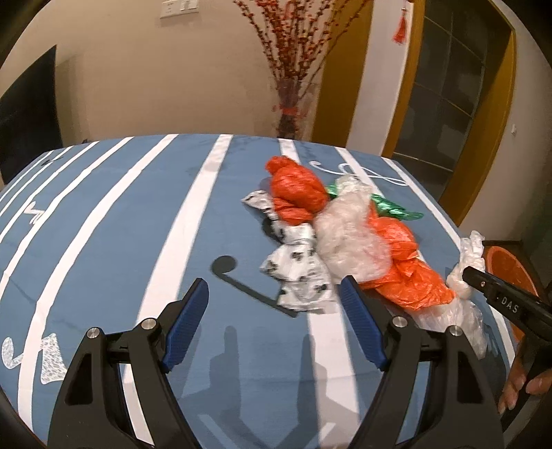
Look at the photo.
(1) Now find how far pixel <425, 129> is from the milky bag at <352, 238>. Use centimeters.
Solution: They're about 147.1 centimetres apart.
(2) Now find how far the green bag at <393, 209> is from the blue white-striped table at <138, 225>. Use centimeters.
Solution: They're about 30.1 centimetres apart.
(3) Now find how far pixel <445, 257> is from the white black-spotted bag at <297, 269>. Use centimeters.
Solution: They're about 22.1 centimetres apart.
